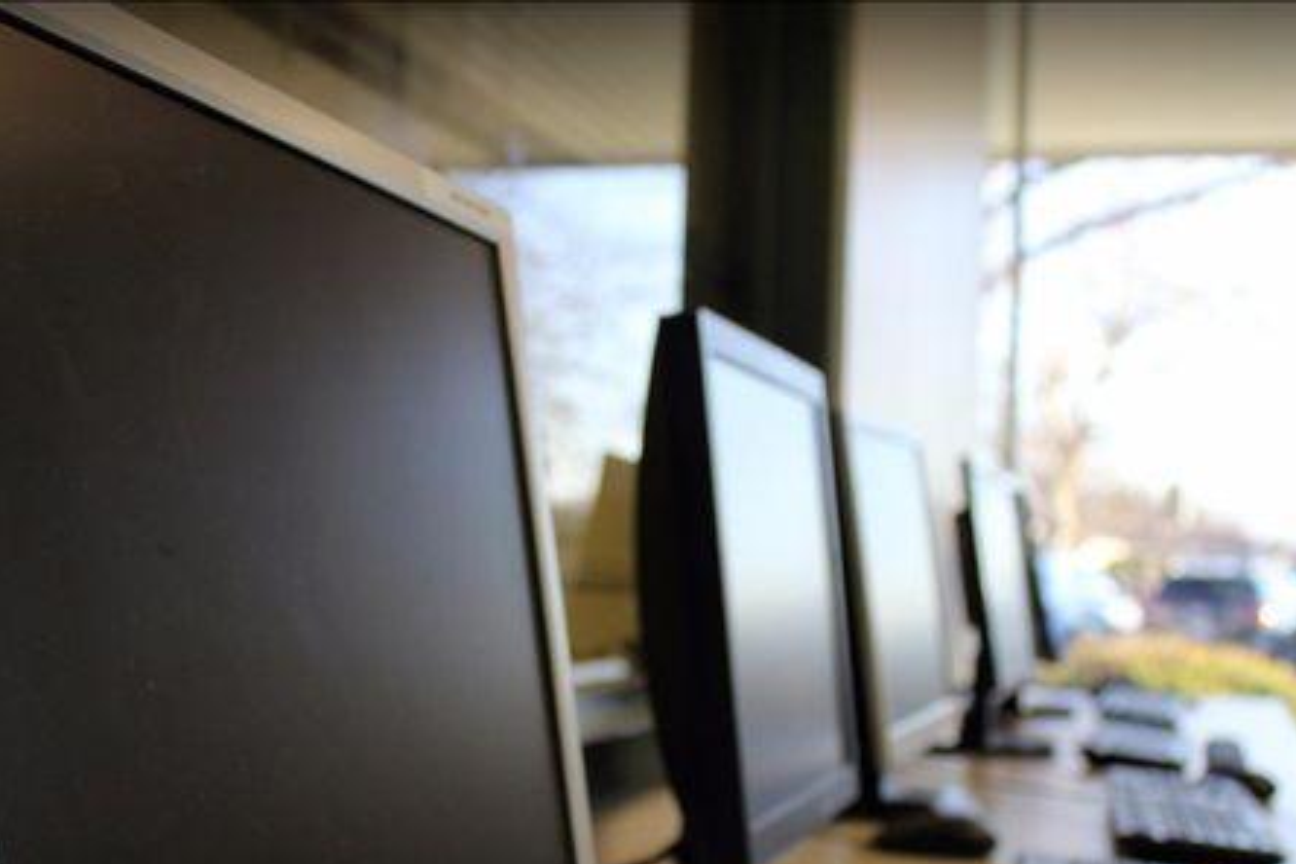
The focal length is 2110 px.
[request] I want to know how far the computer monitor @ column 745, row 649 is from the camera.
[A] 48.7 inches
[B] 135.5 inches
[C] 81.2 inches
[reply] A
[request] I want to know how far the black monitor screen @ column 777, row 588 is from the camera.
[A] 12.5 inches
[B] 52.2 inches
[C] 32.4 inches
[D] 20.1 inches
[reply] B
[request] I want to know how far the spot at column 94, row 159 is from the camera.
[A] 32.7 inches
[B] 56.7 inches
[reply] A
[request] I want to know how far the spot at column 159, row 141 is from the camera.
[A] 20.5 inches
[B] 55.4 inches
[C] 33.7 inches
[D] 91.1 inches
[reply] C
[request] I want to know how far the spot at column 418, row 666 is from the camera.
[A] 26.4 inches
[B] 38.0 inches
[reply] B
